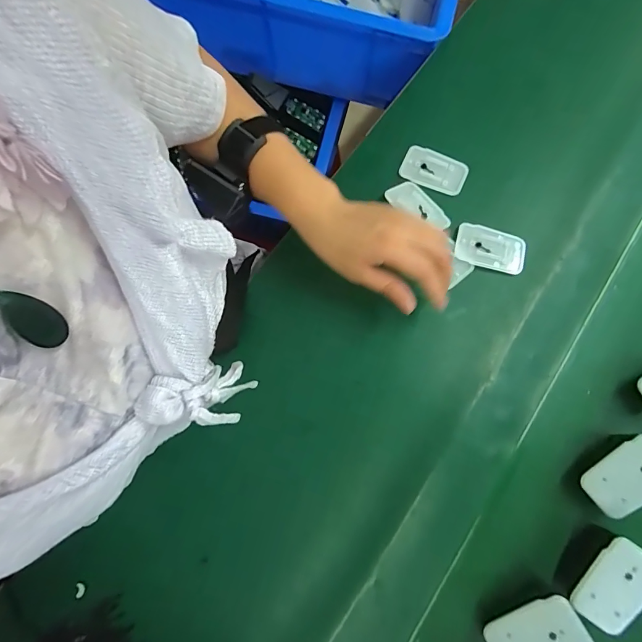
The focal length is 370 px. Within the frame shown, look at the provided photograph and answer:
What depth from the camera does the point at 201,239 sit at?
22.1cm

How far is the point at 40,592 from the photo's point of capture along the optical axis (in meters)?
0.331

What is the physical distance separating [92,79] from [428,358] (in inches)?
12.58

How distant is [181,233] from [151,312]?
0.048 m

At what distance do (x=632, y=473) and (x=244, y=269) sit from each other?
409 millimetres

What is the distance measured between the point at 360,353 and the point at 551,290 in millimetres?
202

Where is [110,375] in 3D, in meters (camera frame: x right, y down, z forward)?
(-0.109, 0.027, 0.202)

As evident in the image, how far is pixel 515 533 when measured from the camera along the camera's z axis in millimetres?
328

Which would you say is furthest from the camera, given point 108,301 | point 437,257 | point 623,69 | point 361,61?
point 361,61

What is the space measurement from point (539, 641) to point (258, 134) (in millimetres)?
455

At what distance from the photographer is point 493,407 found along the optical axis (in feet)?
1.127

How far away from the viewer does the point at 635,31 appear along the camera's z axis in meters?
0.360

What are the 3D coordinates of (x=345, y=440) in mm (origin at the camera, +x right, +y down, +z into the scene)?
(24, 113, 365)

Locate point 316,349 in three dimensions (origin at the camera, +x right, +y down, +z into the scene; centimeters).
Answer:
(-0.4, 2.8, 38.3)

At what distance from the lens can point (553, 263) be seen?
1.207 feet

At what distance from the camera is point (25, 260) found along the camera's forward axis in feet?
0.538

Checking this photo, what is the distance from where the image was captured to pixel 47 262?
6.75 inches

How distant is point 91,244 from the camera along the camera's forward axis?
184mm

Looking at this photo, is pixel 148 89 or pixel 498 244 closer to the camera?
pixel 148 89

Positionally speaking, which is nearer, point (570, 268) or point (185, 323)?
point (185, 323)

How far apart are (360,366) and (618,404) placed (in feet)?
0.809

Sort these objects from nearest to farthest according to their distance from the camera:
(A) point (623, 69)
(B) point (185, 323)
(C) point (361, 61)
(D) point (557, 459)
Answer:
(B) point (185, 323)
(D) point (557, 459)
(A) point (623, 69)
(C) point (361, 61)
